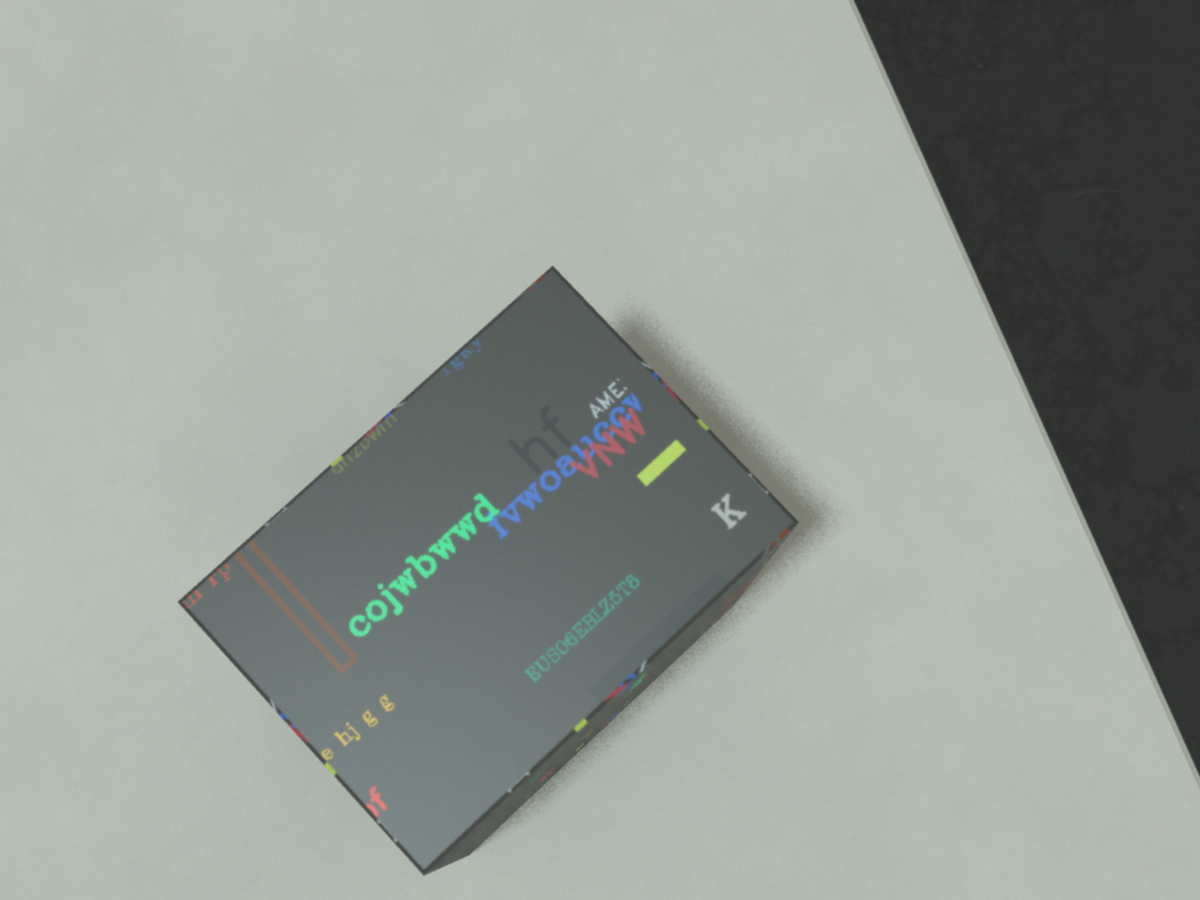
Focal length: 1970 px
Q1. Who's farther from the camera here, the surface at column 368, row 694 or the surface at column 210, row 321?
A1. surface at column 210, row 321

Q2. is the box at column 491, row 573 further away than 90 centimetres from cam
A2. No.

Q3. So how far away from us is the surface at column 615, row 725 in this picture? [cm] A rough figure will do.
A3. 50

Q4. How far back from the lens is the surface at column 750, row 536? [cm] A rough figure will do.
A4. 36

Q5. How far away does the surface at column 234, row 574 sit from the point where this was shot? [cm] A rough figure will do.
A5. 36

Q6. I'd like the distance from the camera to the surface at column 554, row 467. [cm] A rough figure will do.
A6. 36

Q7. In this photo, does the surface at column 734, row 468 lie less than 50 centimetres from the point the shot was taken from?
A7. Yes.

